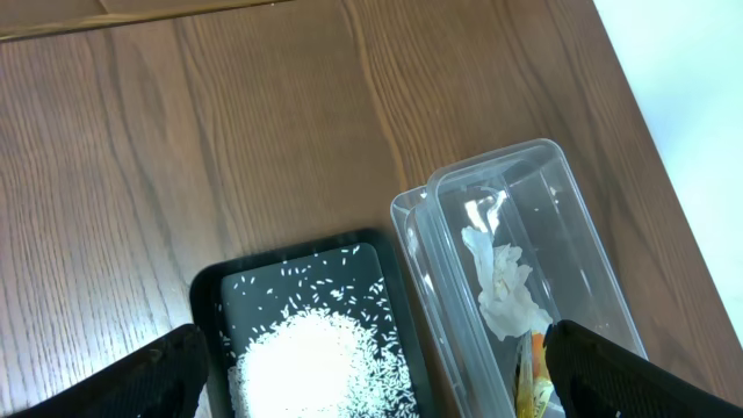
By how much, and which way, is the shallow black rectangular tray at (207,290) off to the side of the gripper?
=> 0.160 meters left.
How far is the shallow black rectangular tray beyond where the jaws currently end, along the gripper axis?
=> 0.219 meters.
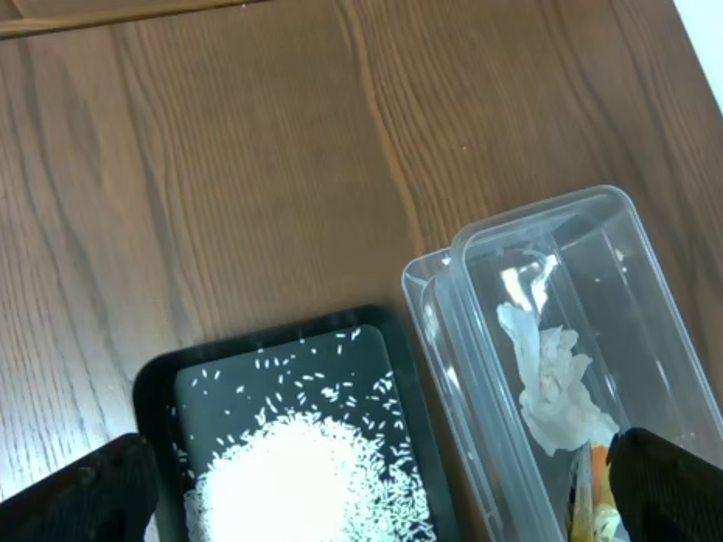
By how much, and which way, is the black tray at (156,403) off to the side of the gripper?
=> 0.160 meters left.
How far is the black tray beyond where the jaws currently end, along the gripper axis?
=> 0.213 meters.
